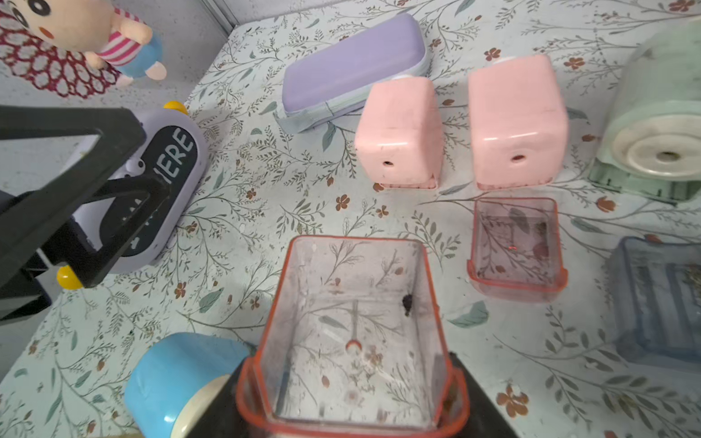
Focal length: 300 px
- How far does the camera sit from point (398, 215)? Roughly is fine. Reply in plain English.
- From the lens, point (398, 215) is about 11in away.
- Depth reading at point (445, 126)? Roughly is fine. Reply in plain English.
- From the look of it, point (445, 126) is 12in from the camera.
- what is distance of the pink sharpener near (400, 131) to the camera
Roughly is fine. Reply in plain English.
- The pink sharpener near (400, 131) has a depth from the camera of 8in.
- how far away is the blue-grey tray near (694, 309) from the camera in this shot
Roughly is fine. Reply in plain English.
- The distance between the lens and the blue-grey tray near (694, 309) is 7in.
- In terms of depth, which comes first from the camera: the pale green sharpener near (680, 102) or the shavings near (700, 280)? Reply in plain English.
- Between the pale green sharpener near (680, 102) and the shavings near (700, 280), the one closer to the camera is the pale green sharpener.
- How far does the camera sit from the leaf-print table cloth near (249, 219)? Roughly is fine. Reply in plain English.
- The range from the camera to the leaf-print table cloth near (249, 219) is 14in.
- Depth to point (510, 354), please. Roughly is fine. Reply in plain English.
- Looking through the camera, point (510, 354) is about 8in away.
